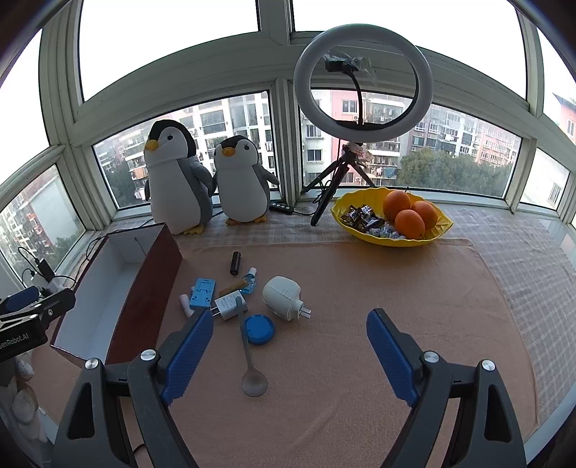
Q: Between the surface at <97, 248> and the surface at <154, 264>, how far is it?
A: ~0.192 m
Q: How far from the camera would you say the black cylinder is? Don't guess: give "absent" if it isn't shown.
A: ~0.434 m
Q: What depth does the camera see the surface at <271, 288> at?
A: ~0.332 m
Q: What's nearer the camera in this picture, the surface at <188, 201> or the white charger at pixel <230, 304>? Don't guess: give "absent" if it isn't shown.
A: the white charger at pixel <230, 304>
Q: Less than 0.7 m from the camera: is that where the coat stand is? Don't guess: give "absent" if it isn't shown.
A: absent
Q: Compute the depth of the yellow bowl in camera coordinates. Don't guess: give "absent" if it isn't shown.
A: ~0.401 m
